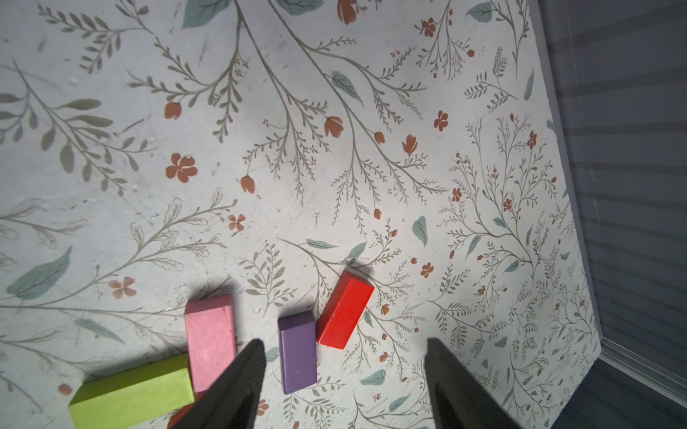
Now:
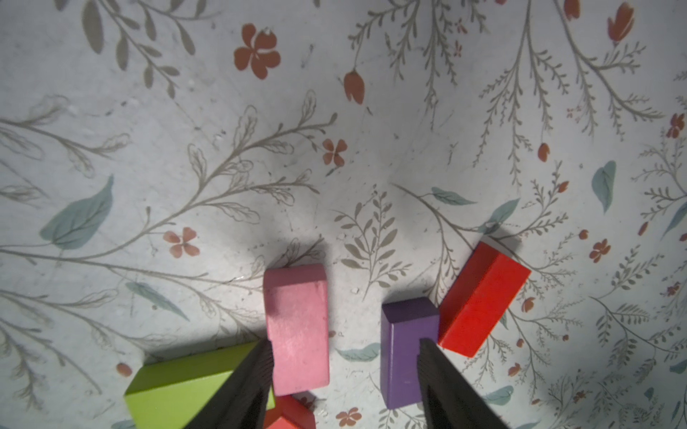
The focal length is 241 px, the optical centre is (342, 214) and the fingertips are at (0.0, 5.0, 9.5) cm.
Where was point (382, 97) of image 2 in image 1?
[267, 188]
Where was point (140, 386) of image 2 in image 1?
[83, 397]
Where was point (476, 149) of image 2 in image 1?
[333, 214]
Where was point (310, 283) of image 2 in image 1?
[219, 307]
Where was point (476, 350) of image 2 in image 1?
[345, 344]
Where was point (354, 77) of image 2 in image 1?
[247, 179]
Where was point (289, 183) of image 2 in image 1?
[205, 243]
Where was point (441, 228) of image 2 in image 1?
[315, 263]
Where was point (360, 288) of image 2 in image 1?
[260, 308]
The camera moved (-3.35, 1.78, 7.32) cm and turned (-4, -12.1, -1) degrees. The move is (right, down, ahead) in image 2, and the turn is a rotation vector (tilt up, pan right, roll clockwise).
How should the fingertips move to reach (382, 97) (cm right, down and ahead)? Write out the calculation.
Same point in image 1: (267, 188)
Lens distortion: small
Without the rotation = (267, 188) rotated by (4, 12.1, 1) degrees = (320, 171)
Shift in y = 171 - 97 = 74 px
Pixels from centre = 171 - 214 = -43 px
Depth = (focal length * move down - pixels from centre * move ahead) / shift = (241 * 1.78 - (-43) * 7.32) / 74 = (428.98 - (-314.76)) / 74 = 743.74 / 74 = 10.1 cm
Right of the camera: about 1.7 cm
Down from the camera: about -4.6 cm
From the fingertips = (right, down, depth) - fingertips = (1.7, -4.6, 10.1) - (0.0, 5.0, 9.5) = (1.7, -9.6, 0.6) cm
Between the fingers? no
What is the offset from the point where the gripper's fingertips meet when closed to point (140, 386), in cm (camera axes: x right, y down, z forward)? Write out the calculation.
Same point in image 1: (83, 397)
Lens distortion: small, but non-square pixels can throw off triangulation
Depth by eye: about 10.4 cm
Right of the camera: about -8.8 cm
Down from the camera: about 7.0 cm
From the fingertips = (right, down, depth) - fingertips = (-8.8, 7.0, 10.4) - (0.0, 5.0, 9.5) = (-8.8, 2.0, 0.9) cm
Between the fingers? no
